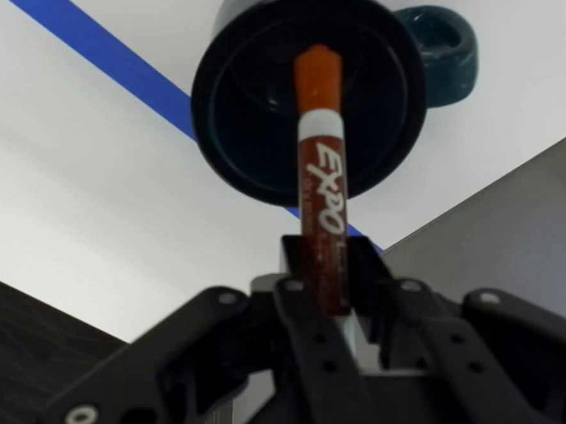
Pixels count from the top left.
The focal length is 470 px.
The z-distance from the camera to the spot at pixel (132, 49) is 27.0 centimetres.
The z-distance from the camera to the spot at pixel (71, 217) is 35.2 centimetres.
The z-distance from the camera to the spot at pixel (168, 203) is 34.6 centimetres.
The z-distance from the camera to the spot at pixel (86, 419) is 7.8 centimetres.
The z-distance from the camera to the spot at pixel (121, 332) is 44.9 centimetres.
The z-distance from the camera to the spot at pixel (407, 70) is 19.6 centimetres.
